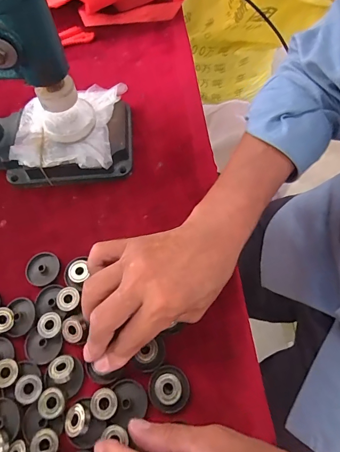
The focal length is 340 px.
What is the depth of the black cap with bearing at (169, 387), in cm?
27.6
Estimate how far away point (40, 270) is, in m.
0.335
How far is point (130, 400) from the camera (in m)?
0.272
